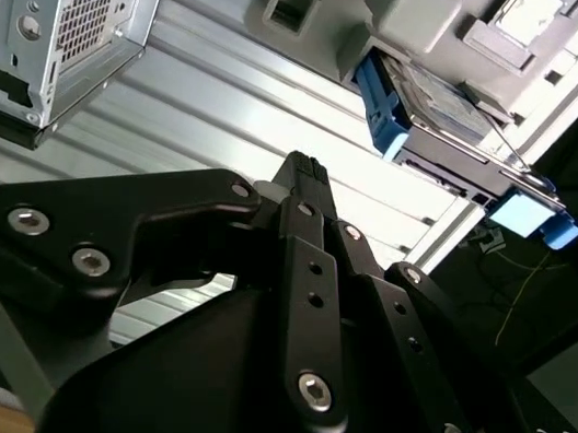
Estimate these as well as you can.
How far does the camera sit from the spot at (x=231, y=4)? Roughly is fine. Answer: 13 inches
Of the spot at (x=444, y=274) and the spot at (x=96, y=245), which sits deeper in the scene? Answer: The spot at (x=444, y=274)
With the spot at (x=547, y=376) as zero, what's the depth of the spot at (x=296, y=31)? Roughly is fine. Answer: -58 inches
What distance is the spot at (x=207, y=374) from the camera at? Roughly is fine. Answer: 3 inches
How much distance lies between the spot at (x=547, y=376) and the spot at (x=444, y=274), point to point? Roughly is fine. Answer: 27 inches
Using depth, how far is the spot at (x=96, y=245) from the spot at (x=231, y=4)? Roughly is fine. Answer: 12 inches
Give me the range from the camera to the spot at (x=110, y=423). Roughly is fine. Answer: 2 inches
